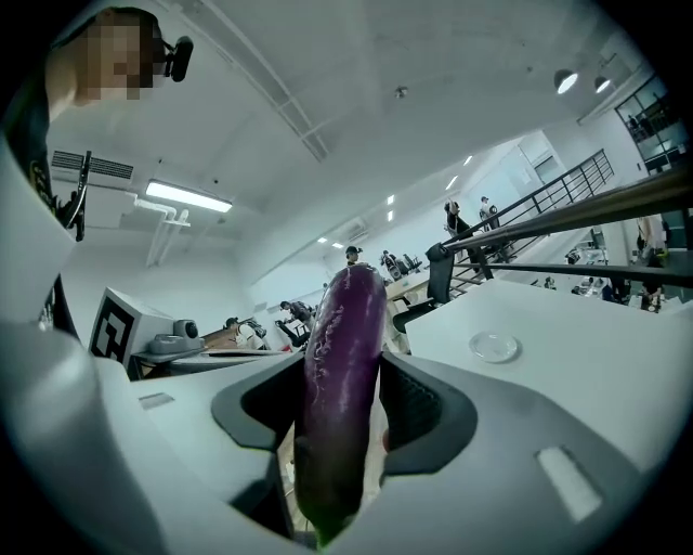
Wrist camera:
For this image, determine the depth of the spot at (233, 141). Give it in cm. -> 152.5 cm.
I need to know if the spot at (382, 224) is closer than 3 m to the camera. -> no
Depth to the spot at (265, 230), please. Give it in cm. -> It's 311.7 cm away.
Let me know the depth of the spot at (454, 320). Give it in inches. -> Close to 25.7 in.
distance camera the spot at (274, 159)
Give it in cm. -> Somewhere near 219.3 cm.
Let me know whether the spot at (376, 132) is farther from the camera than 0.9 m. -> yes
